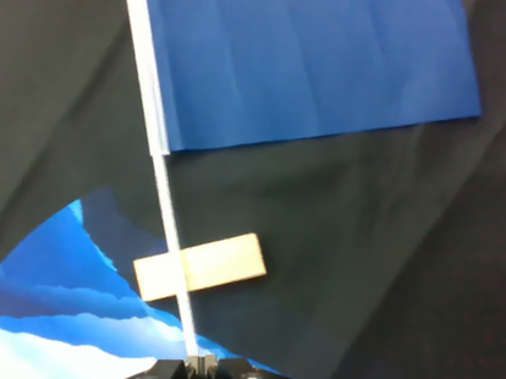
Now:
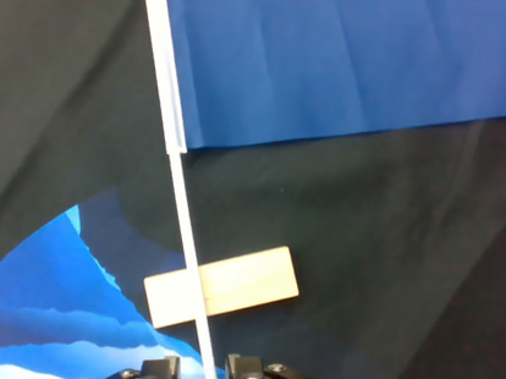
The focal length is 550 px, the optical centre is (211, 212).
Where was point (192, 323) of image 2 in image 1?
[174, 297]
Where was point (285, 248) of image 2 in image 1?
[253, 235]
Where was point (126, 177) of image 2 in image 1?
[119, 176]
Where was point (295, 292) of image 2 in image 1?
[262, 271]
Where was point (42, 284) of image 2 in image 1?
[50, 266]
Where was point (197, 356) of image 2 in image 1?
[179, 324]
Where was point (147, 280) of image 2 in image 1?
[136, 262]
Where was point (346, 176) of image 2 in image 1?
[305, 173]
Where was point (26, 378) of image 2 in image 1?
[38, 344]
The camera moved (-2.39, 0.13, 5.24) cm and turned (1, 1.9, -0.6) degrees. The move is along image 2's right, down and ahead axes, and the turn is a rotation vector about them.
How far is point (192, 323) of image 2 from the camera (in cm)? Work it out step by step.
Match in image 1: (174, 297)
Lens distortion: small
Without the rotation = (174, 297) rotated by (-1, -1.9, 0.6) degrees = (155, 307)
Parallax in x = 155 - 192 = -37 px
Pixels from centre = 155 - 211 = -56 px
Depth = (focal length × move right - pixels from centre × move ahead) / parallax = (550 × (-2.39) - (-56) × 5.24) / (-37) = (-1314.5 - (-293.44)) / (-37) = -1021.06 / (-37) = 27.6 cm
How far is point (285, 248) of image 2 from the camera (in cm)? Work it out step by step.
Match in image 1: (253, 235)
Lens distortion: small
Without the rotation = (253, 235) rotated by (-1, -1.9, 0.6) degrees = (234, 245)
Parallax in x = 234 - 285 = -51 px
Pixels from centre = 234 - 211 = 23 px
Depth = (focal length × move right - pixels from centre × move ahead) / parallax = (550 × (-2.39) - 23 × 5.24) / (-51) = (-1314.5 - 120.52) / (-51) = -1435.02 / (-51) = 28.1 cm
